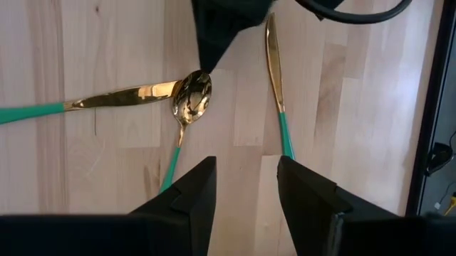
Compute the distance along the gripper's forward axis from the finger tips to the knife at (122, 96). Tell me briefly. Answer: 0.15m more.
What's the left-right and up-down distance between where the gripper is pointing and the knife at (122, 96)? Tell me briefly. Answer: It needs 0.13m to the left and 0.00m up.
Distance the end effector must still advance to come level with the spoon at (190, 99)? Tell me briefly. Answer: Roughly 0.18m ahead of the tips.
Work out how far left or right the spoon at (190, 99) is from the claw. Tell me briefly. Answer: About 0.06m to the left, I think.
